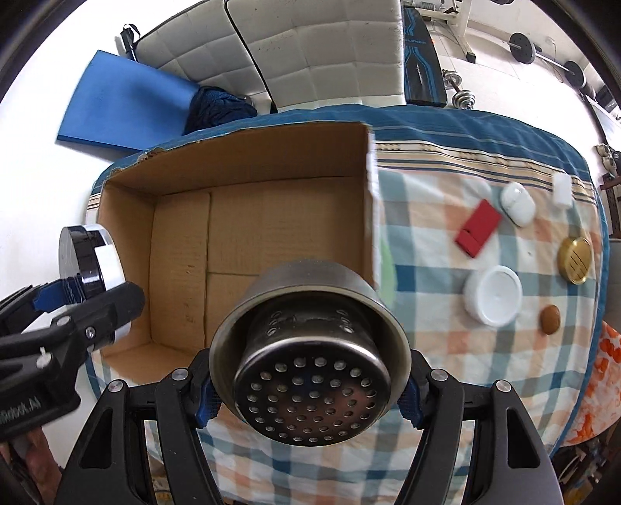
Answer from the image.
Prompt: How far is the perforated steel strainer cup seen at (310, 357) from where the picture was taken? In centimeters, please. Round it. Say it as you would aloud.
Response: six centimetres

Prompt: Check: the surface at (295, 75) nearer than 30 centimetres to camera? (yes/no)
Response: no

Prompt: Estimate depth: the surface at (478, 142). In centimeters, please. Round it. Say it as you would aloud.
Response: twenty-one centimetres

